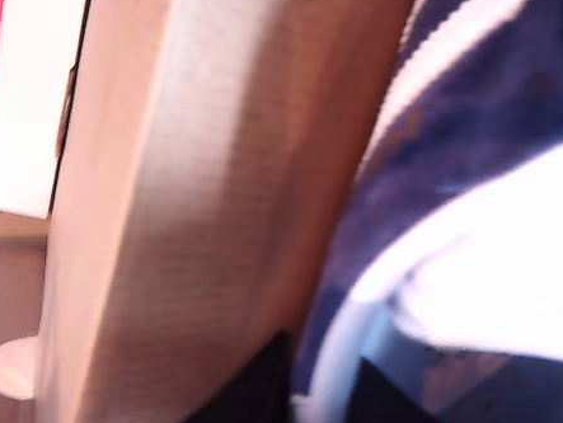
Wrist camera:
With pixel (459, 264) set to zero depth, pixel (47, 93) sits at 8 in.
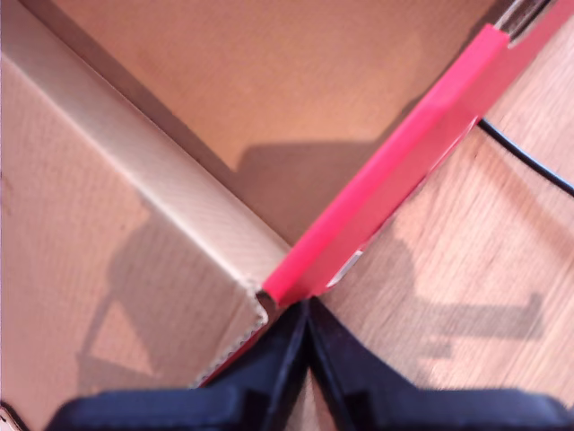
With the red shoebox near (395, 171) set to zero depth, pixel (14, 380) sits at 4 in.
